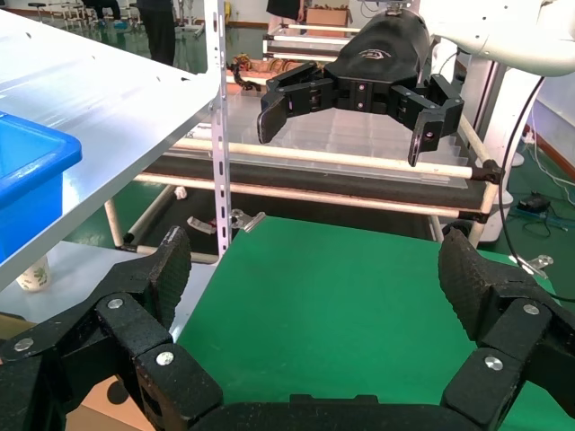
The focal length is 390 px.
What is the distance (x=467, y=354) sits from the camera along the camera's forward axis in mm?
586

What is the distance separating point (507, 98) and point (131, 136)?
71.88 inches

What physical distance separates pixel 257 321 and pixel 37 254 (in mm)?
380

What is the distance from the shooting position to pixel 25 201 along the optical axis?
27.5 cm

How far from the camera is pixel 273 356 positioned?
1.869ft

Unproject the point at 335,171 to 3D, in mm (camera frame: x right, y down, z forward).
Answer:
(139, -127, 1126)

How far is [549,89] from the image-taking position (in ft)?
12.362

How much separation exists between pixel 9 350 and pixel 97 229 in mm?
2178

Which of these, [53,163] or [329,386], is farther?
[329,386]

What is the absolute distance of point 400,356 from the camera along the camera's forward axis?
579 mm

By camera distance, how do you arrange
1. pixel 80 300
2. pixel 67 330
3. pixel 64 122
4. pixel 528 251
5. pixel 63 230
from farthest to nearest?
pixel 528 251, pixel 80 300, pixel 64 122, pixel 63 230, pixel 67 330

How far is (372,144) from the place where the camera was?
4.153 ft

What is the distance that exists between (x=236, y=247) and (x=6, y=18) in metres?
0.578

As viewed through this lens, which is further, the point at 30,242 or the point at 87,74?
the point at 87,74

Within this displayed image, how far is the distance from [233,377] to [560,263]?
253.8cm

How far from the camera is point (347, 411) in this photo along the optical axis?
72 millimetres

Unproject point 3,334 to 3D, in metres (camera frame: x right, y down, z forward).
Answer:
(-0.487, 0.205, 0.672)

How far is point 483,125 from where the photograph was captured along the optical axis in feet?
6.363

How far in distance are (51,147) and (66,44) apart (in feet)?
1.634

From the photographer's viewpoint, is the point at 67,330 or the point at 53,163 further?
the point at 53,163

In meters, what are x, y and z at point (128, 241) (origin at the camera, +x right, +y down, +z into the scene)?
(-0.577, 0.097, 1.434)

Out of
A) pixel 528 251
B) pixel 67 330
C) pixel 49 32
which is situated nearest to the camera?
pixel 67 330

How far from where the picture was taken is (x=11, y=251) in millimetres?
277
